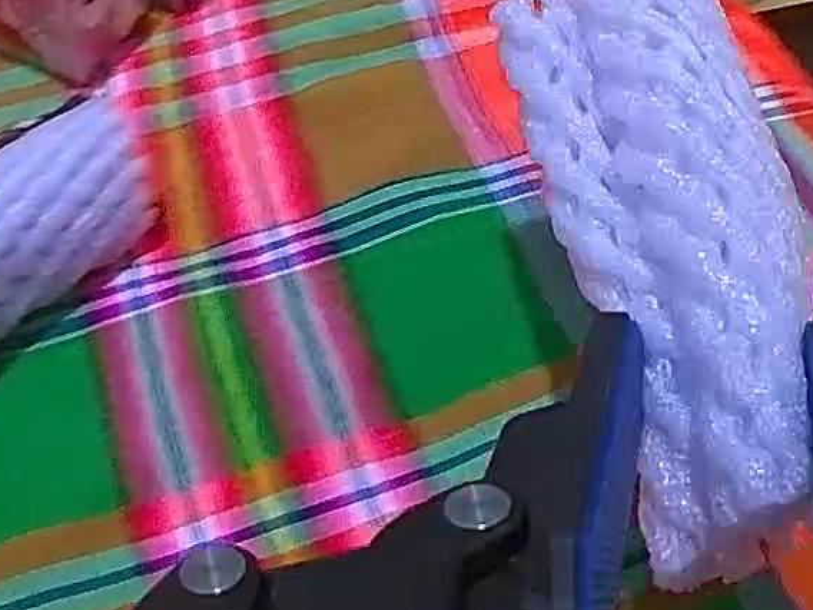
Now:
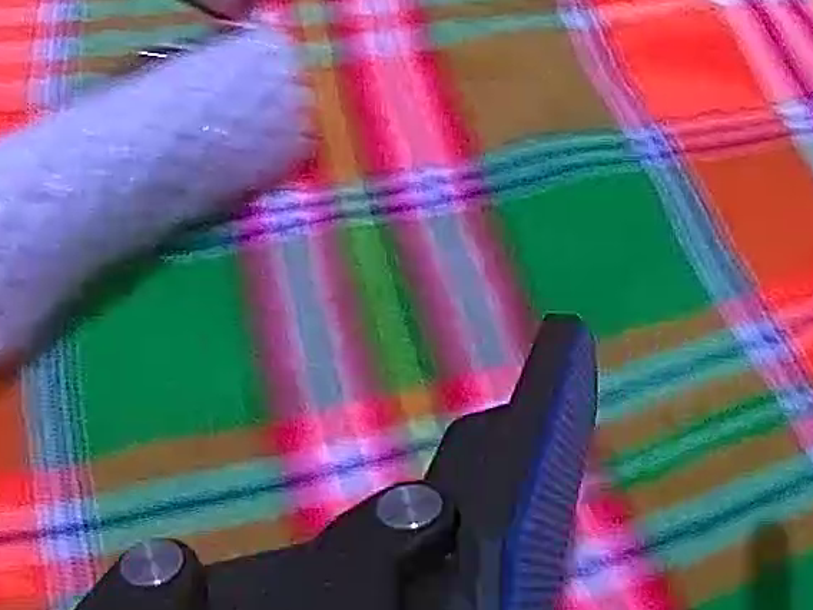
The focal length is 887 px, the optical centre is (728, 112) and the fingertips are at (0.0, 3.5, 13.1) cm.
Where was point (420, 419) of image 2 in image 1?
[273, 495]
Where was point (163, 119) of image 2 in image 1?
[1, 208]
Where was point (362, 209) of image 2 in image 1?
[208, 277]
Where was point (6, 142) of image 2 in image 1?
out of view
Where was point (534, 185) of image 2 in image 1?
[382, 235]
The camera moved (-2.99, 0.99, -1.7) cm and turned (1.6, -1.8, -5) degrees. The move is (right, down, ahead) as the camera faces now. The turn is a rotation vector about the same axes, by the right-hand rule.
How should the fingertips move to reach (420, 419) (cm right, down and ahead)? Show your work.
In image 1: (273, 495)
Lens distortion: too large to triangulate
Depth ≈ 16.3 cm
Right of the camera ≈ -6.2 cm
Down from the camera ≈ 6.2 cm
Offset = (right, down, depth) - fingertips = (-6.2, 6.2, 16.3) - (0.0, 3.5, 13.1) = (-6.2, 2.7, 3.2) cm
Between the fingers? no
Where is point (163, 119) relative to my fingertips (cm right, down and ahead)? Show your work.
In image 1: (1, 208)
Lens distortion: too large to triangulate
Depth ≈ 15.8 cm
Right of the camera ≈ -11.8 cm
Down from the camera ≈ 0.1 cm
Offset = (right, down, depth) - fingertips = (-11.8, 0.1, 15.8) - (0.0, 3.5, 13.1) = (-11.8, -3.4, 2.7) cm
Between the fingers? no
